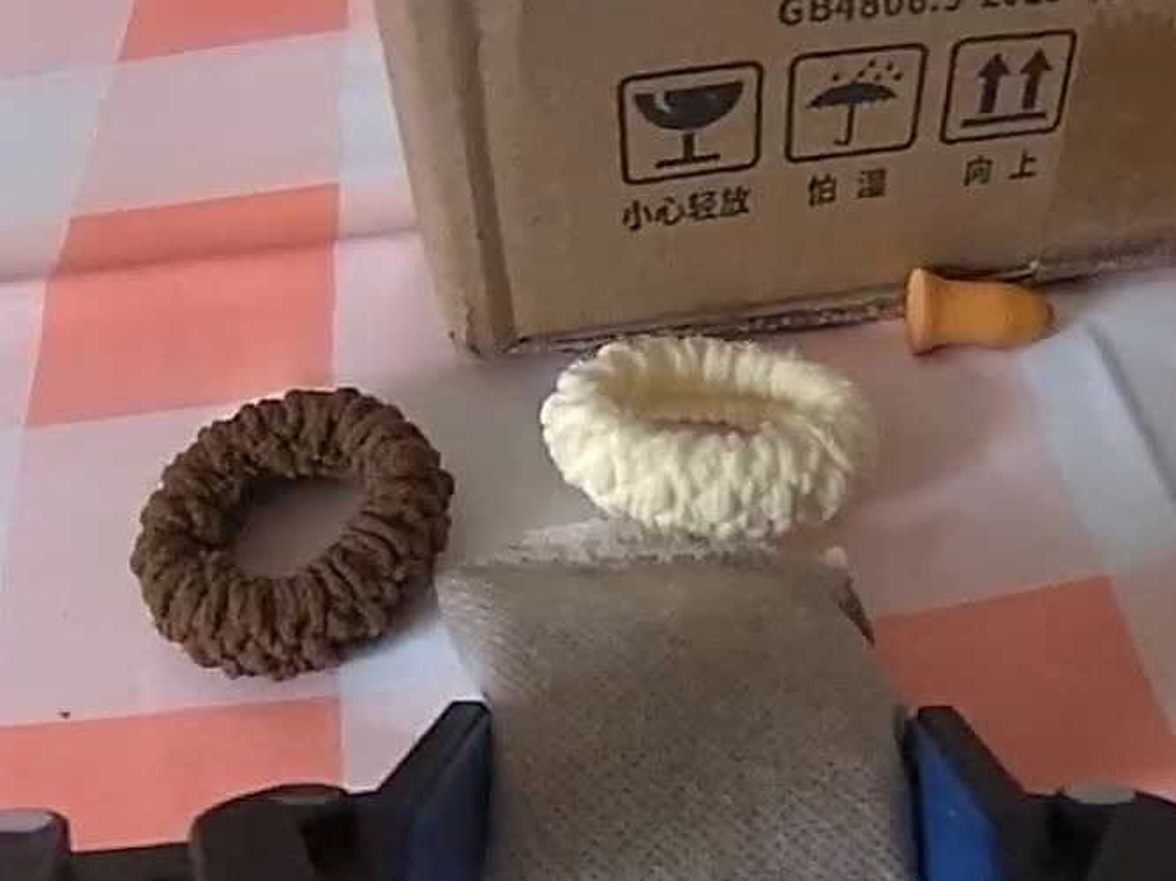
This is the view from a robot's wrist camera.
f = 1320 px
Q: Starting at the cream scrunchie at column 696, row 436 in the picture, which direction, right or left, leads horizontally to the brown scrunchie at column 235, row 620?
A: left
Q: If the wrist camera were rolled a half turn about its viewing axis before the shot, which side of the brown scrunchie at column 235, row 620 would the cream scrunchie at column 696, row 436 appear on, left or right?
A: left
